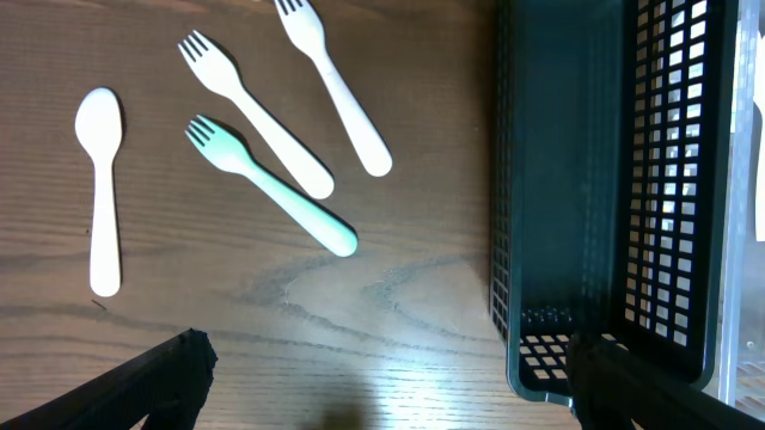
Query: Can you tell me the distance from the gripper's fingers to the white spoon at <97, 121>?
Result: approx. 0.312 m
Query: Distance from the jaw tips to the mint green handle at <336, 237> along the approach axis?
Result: approx. 0.195 m
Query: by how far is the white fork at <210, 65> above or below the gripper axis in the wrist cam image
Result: 0.046 m up
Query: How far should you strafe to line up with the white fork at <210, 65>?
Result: 0.130 m to the left
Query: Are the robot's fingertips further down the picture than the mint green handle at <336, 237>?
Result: yes
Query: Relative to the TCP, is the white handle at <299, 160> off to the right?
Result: no
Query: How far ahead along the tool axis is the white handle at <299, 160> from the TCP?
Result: approx. 0.216 m
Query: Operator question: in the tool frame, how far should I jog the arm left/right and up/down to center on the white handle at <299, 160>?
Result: 0.066 m to the left, 0.021 m down
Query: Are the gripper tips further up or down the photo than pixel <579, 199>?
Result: down
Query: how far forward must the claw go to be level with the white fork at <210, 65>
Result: approx. 0.237 m
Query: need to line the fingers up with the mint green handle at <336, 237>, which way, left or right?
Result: left
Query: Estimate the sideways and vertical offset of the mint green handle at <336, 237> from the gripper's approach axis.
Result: 0.038 m to the left, 0.077 m down
